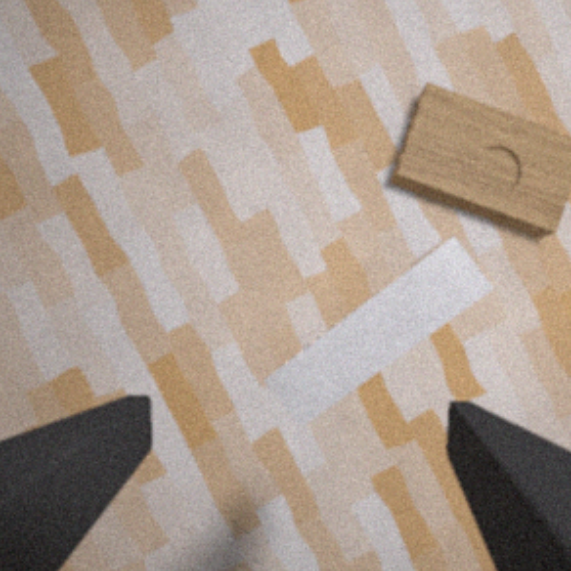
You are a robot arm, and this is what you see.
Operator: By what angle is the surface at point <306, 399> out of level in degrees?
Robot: 15°.
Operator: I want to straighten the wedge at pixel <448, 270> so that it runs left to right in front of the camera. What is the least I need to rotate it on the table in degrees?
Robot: 38°.
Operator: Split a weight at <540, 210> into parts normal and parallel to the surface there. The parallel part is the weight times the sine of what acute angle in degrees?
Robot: 0°.
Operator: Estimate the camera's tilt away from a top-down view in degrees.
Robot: 4°.
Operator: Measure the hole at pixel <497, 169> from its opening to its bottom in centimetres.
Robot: 0.5 cm.
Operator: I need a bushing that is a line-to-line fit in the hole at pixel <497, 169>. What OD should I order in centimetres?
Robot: 3.3 cm.
